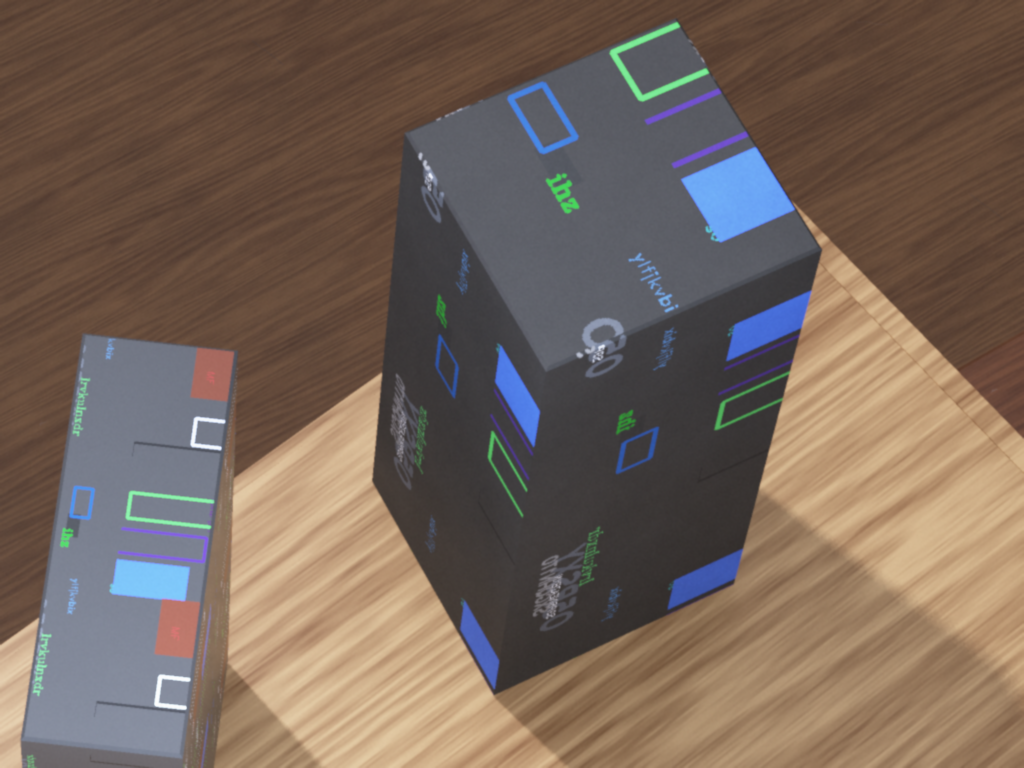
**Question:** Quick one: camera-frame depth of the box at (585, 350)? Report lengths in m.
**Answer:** ~1.05 m

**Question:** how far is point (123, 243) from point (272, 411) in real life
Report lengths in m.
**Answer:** ~0.14 m

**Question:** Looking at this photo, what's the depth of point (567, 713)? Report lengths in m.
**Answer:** ~1.21 m

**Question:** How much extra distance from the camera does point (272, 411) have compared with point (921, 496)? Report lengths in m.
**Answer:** ~1.43 m

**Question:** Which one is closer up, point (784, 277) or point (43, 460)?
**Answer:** point (784, 277)

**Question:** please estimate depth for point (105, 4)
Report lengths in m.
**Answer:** ~2.80 m

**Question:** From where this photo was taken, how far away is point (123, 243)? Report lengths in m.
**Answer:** ~2.73 m

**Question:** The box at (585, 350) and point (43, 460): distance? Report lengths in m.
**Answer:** ~1.63 m

